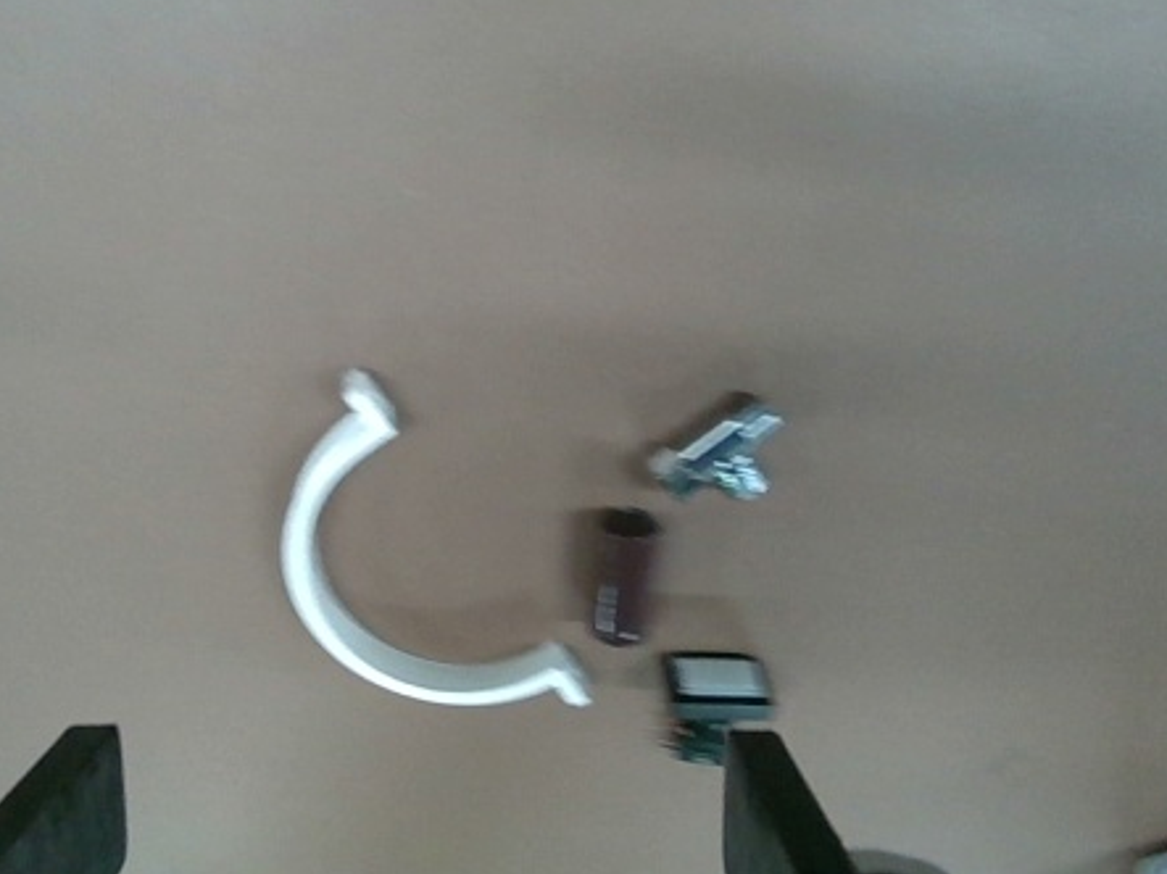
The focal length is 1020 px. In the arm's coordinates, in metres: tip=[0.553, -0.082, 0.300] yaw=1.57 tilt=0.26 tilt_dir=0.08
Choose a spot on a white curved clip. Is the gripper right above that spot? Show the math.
White curved clip: pixel (364, 430)
Spot straight below the gripper: (447, 302)
Gap right in the image ≈ -0.038 m
Gap up in the image ≈ -0.054 m
Image right, in the arm's axes = (cos(yaw), sin(yaw)) = (cos(1.57), sin(1.57)) = (0.001, 1.000)
Image up, in the arm's axes = (-sin(yaw), cos(yaw)) = (-1.000, 0.001)
Move = gap right * image right + gap up * image up = -0.038 * (0.001, 1.000) + (-0.054) * (-1.000, 0.001) = (0.054, -0.038) m
Goal = tip + move = (0.553, -0.082) + (0.054, -0.038) = (0.607, -0.120) m
Distance to move = sqrt(0.054^2 + (-0.038)^2) = 0.066 m
Lined up (within 0.02 m)? 0.066 >= 0.02, so no
